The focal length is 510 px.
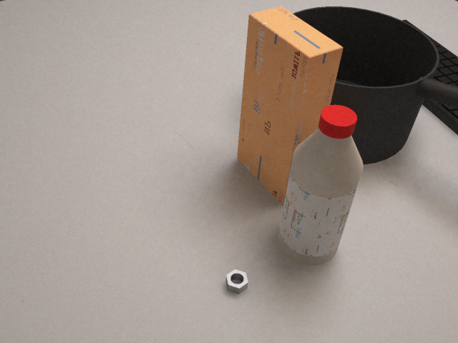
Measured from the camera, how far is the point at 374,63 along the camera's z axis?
72.3cm

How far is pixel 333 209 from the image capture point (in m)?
0.453

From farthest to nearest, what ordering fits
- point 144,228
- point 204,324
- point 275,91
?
point 144,228, point 275,91, point 204,324

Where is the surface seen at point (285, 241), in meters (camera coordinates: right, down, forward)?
(0.057, 0.070, 0.509)

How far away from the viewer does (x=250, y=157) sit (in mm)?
593

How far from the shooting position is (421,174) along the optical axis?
0.619 m

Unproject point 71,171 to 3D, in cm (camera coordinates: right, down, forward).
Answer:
(-18.4, 0.0, 59.2)

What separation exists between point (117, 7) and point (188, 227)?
53.6 centimetres

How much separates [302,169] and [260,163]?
5.53 inches

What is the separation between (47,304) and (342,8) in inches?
20.60

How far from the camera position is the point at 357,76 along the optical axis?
74.9 centimetres

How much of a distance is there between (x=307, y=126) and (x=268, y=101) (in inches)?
1.94

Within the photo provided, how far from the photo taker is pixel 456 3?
99.8 cm

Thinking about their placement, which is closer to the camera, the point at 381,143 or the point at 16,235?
the point at 16,235

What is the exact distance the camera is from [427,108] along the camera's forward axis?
2.371 ft

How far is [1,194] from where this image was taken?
0.559m

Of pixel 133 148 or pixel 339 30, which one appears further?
pixel 339 30
